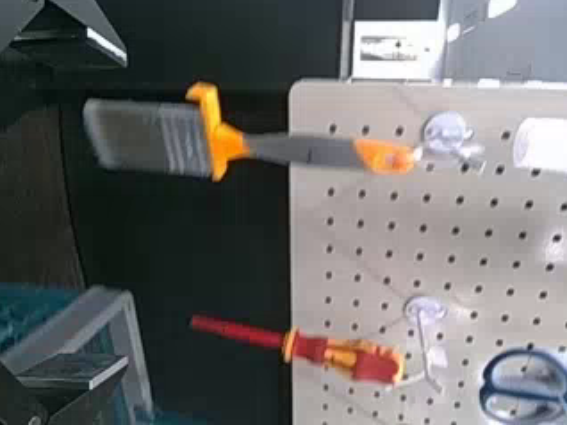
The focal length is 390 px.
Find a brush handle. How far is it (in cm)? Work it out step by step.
Pixel: (378, 156)
Endpoints: (244, 143), (412, 159)
Size in the image = √((412 − 244)² + (159 − 143)²) = 169 px
Actual size ≈ 11.7 cm
Distance = focal length × actual size / size in the image = 390 × 11.7 / 169 = 27.0 cm
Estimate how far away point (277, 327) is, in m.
0.45
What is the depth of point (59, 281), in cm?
44.9
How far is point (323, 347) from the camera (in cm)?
32.4
